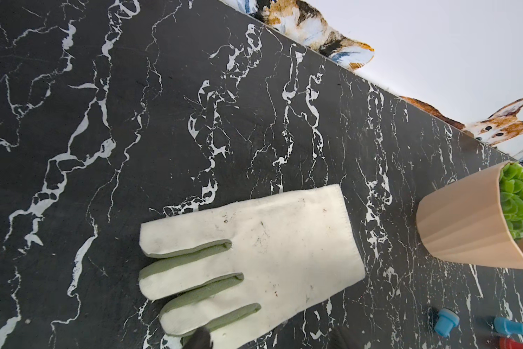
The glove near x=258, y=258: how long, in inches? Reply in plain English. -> 10.0 in.
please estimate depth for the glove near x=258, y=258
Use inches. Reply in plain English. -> Its depth is about 10.3 in.
